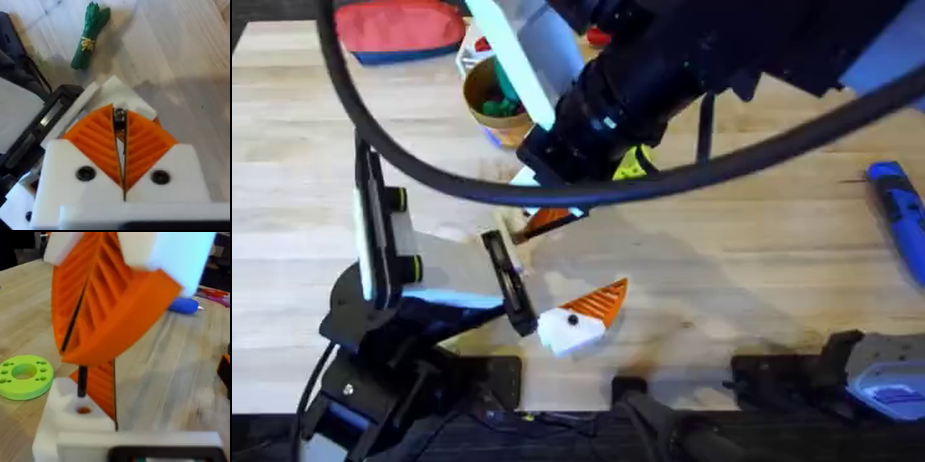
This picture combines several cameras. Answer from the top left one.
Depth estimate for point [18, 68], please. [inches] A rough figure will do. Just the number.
10
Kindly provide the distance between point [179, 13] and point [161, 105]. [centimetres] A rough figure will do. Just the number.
13
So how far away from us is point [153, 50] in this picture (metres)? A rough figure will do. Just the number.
0.39
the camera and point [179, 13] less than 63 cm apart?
Yes.
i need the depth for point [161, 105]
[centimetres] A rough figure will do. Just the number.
39
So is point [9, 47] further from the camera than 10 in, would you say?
Yes.
